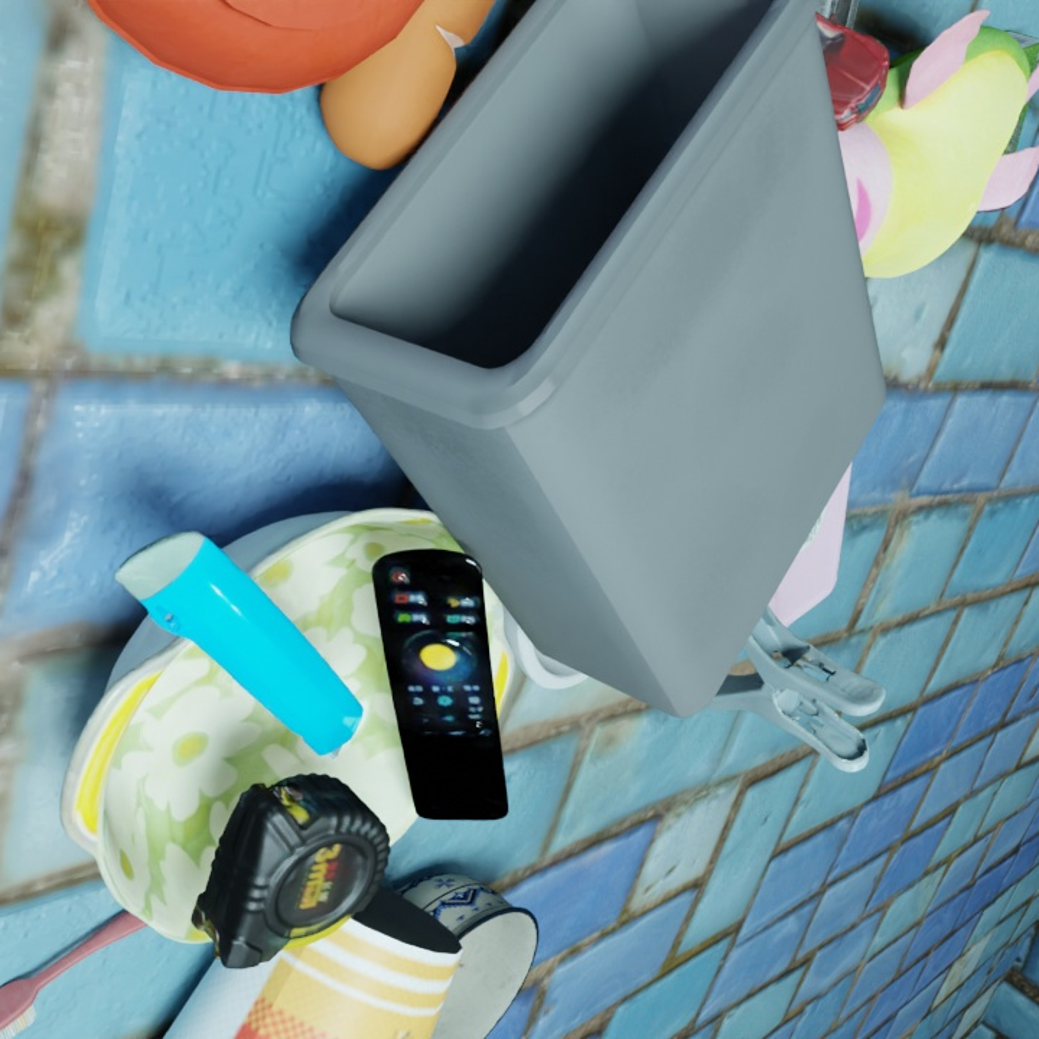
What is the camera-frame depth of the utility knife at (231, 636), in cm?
44.4
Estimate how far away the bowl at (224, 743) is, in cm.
52.1
